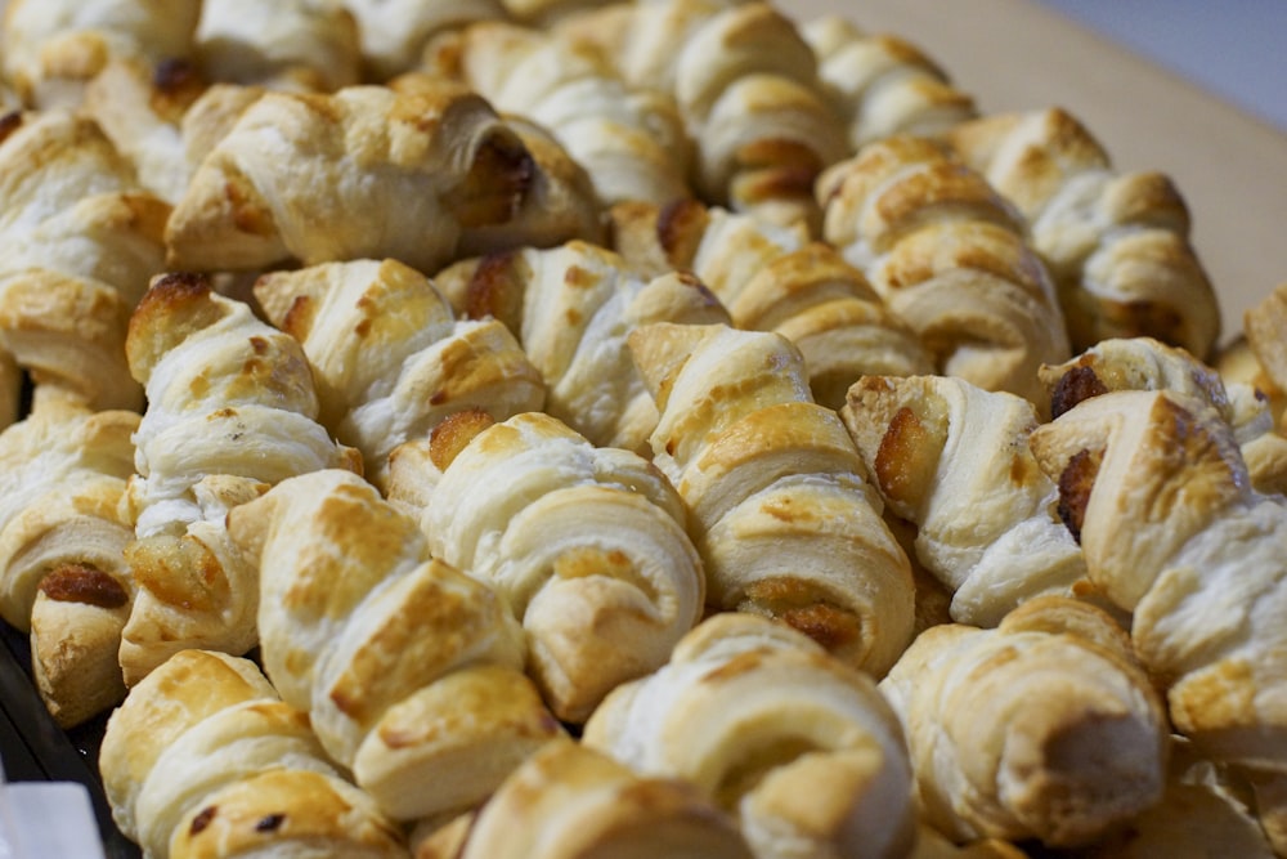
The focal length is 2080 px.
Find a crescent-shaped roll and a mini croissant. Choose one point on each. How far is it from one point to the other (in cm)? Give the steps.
Crescent-shaped roll: at (206, 464), depth ≈ 35.2 cm
Mini croissant: at (774, 491), depth ≈ 34.6 cm
Offset in the image plane ≈ 9.6 cm
Depth offset = 35.2 - 34.6 = 0.6 cm
Distance = √(offset in the image plane² + depth offset²) = √(9.6² + 0.6²) = 9.6 cm
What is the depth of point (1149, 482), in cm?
31.9
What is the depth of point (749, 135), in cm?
47.6
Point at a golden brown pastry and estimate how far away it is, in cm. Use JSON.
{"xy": [367, 183], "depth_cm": 39.3}
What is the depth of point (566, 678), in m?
0.319
